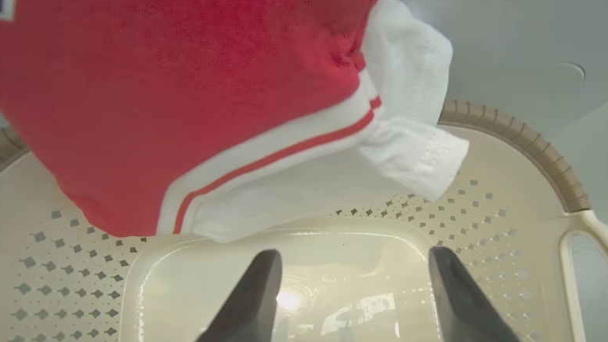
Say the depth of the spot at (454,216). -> ~19.3 cm
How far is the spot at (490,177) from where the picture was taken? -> ~16.7 cm
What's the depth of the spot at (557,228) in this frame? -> ~14.6 cm
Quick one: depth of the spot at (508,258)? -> ~16.6 cm
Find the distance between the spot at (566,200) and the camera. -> ~14.0 cm
